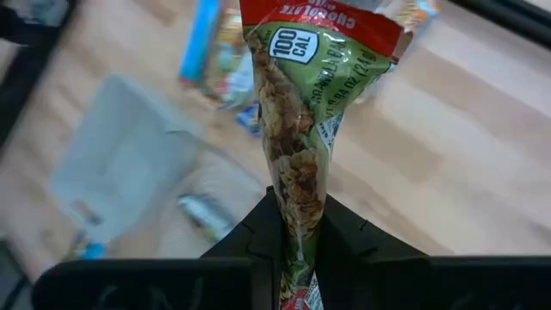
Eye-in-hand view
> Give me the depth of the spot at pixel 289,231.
That's 7.8 centimeters.
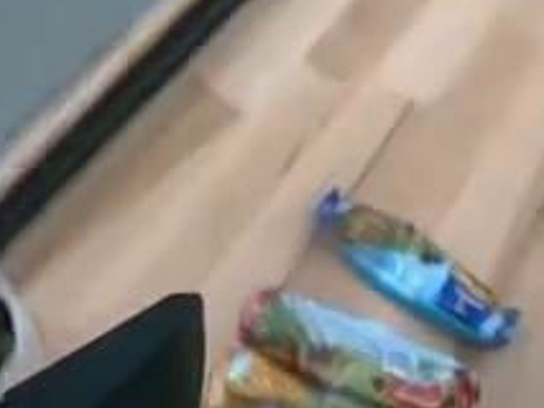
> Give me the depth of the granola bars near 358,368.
That's 42.4 centimeters.
